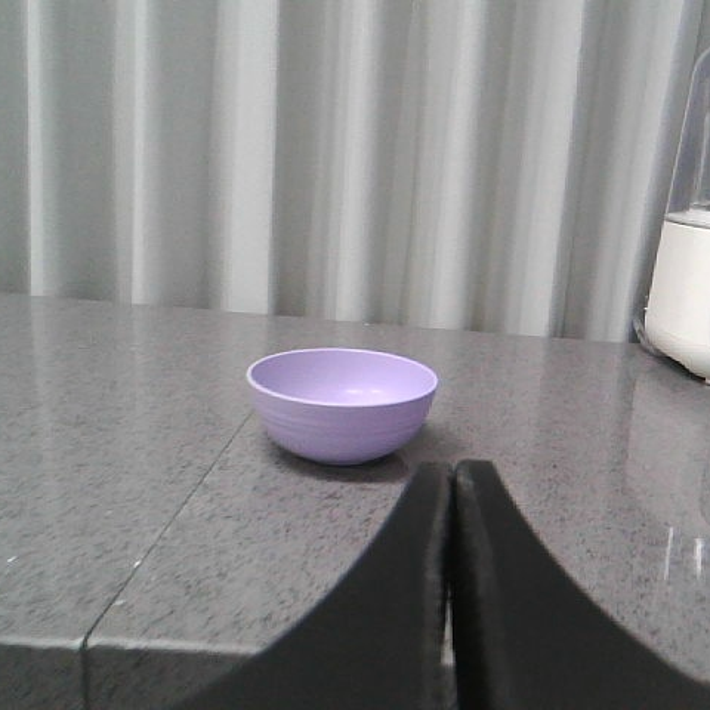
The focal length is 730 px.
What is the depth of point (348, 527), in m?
0.428
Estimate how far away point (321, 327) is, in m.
0.892
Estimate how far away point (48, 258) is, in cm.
92.9
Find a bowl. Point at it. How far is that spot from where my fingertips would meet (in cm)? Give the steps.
Where the fingertips would meet: pixel (456, 515), depth ≈ 12.0 cm
Bowl: pixel (336, 406), depth ≈ 45.8 cm
Ahead = object depth − fingertip depth = 45.8 − 12.0 = 33.8 cm
Right of the fingertips ≈ -7.5 cm
Down from the fingertips ≈ 1.6 cm
Total distance = √(ahead² + right² + down²) = √(33.8² + (-7.5)² + 1.6²) = 34.7 cm
